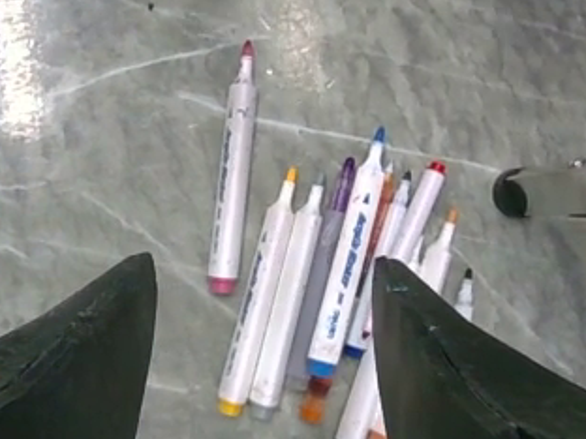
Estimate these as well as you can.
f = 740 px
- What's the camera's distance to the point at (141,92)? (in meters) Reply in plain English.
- 0.329 m from the camera.
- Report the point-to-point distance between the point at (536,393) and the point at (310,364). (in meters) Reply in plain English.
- I'd say 0.243 m.
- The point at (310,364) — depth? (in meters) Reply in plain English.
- 0.320 m, roughly.
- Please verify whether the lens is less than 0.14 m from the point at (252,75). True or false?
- false
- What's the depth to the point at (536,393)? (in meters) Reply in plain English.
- I'd say 0.082 m.
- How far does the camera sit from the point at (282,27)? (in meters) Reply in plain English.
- I'd say 0.336 m.
